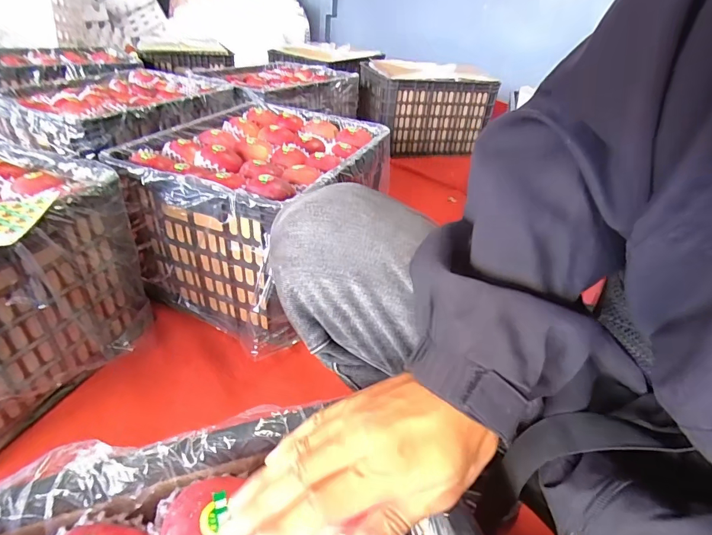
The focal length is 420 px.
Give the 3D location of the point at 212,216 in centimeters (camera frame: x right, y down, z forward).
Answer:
(-22.9, -8.1, 66.7)

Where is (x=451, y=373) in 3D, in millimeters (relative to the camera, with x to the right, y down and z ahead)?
(56, 63, 247)

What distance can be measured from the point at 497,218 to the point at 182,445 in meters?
0.27

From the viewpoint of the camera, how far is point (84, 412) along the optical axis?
65.5cm

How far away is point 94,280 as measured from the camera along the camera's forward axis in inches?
25.57

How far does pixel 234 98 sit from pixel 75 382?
855 mm

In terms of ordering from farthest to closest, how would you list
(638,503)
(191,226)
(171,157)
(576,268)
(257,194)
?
(171,157) → (191,226) → (257,194) → (576,268) → (638,503)

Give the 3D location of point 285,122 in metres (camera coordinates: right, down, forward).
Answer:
(-0.165, -0.341, 0.979)

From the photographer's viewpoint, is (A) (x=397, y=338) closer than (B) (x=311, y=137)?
Yes

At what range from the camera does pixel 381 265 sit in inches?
11.99

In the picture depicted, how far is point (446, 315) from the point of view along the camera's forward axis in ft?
0.82

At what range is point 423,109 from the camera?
65.77 inches

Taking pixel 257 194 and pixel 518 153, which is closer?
pixel 518 153

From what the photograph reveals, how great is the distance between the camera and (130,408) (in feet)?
2.21

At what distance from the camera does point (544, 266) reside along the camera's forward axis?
0.867 ft

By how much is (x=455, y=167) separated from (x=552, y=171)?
1345 mm

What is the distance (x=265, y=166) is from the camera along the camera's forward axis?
2.520 ft

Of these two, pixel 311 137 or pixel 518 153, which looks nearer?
pixel 518 153

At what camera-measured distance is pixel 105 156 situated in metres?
0.71

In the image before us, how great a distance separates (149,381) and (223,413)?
14.0 centimetres

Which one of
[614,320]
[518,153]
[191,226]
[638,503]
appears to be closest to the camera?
[638,503]

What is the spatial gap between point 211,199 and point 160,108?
513mm

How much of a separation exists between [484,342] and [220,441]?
19.8cm
